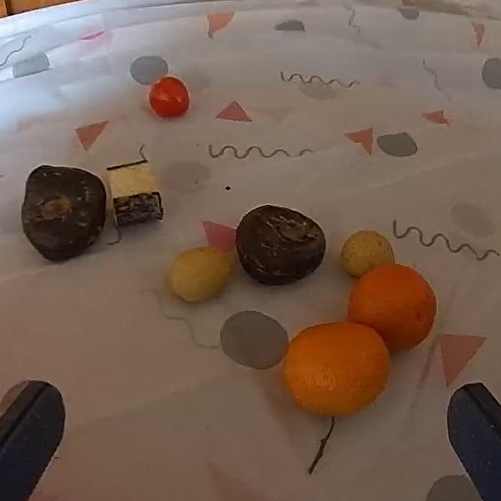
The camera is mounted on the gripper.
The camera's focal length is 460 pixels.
If the red tomato located at <168, 93> and the orange located at <335, 364> exchange spots in this image, where does the red tomato located at <168, 93> sit relative to the orange located at <335, 364>, left or right?
right

Dragging the red tomato located at <168, 93> to the left in the image: toward the centre or away from the centre?
away from the centre

Cropping slivers off the image's upper edge, which object is lost sooner, the red tomato located at <168, 93> or the orange located at <335, 364>?
the red tomato

Should the camera pan right to bring the orange located at <335, 364> to the centre of the shot?
yes

Suppose a radar at the camera lens pinged once. Would the echo off the orange located at <335, 364> arrive before the echo off the red tomato located at <168, 93>?
yes

